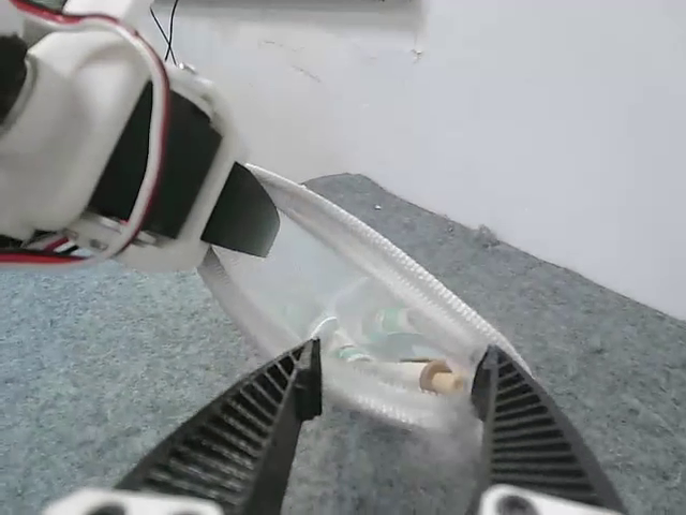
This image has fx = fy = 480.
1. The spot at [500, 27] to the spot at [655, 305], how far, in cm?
Best guess: 29.9 cm.
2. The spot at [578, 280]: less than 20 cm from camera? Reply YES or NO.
NO
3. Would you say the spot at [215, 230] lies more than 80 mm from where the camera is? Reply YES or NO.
YES
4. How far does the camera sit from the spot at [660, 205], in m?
It's 0.406 m away.
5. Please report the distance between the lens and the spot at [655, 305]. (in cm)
I'd say 42.7 cm.
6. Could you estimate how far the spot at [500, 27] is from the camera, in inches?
It's 18.8 in away.
